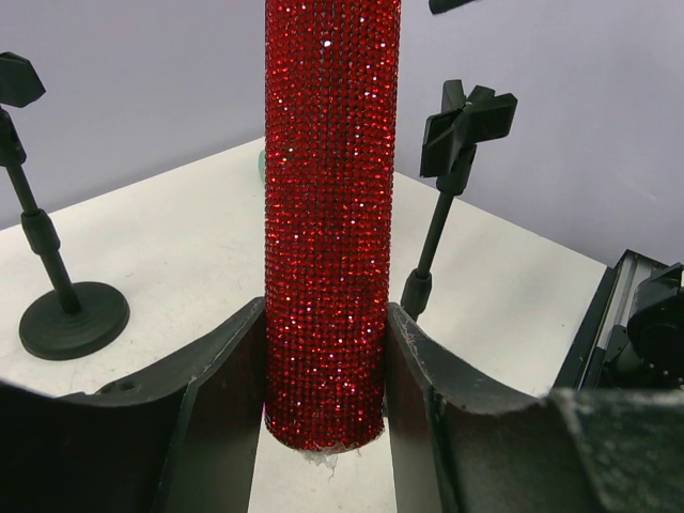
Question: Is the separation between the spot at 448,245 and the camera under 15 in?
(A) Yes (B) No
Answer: (B)

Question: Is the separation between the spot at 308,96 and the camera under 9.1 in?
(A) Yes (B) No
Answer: (A)

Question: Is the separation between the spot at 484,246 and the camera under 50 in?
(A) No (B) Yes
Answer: (B)

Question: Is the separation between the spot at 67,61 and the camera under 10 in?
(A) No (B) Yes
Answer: (A)

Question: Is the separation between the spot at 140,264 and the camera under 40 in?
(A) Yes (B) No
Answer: (A)

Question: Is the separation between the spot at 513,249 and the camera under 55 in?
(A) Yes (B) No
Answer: (A)

